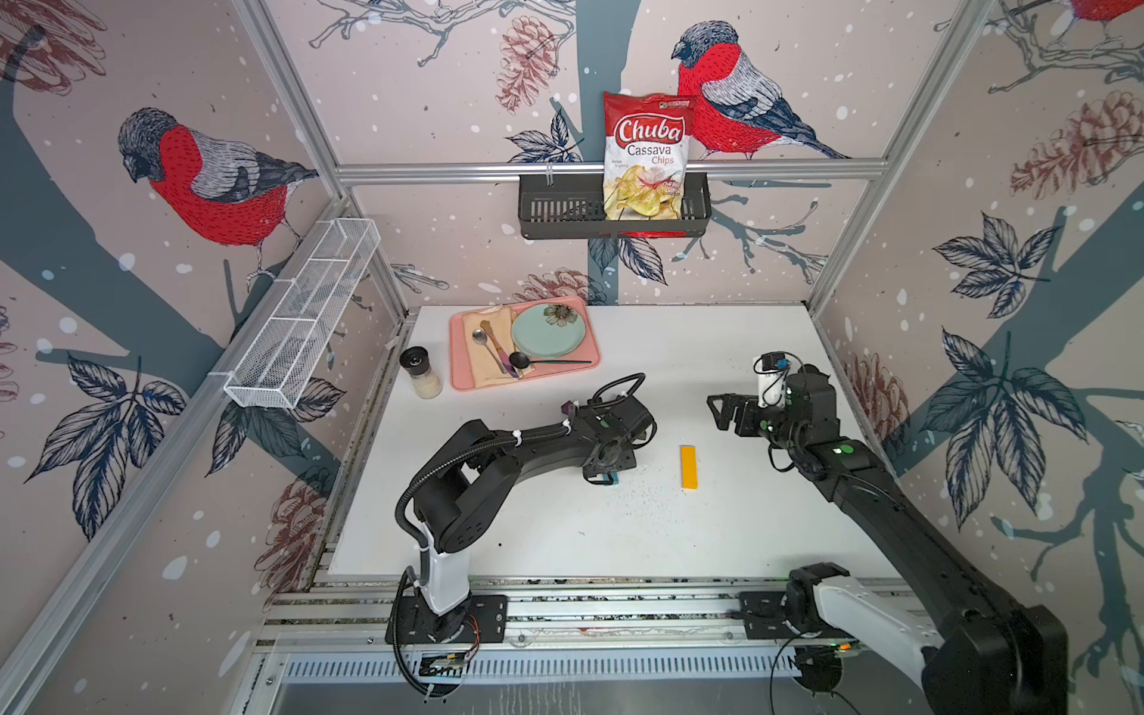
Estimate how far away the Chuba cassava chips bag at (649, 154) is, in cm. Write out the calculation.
Endpoints: (649, 91), (649, 218)
Physical size ≈ 24.1 cm
Size in the image = 218 - 91 = 127 px
Focal length ≈ 430 px
Distance from the camera = focal length · physical size / size in the image = 430 · 24.1 / 127 = 81.6 cm
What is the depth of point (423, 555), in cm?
53.9
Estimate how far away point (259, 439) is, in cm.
75.3
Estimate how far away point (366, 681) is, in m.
0.703
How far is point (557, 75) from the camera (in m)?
0.836
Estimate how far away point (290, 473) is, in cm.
83.1
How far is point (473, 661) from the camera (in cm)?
71.4
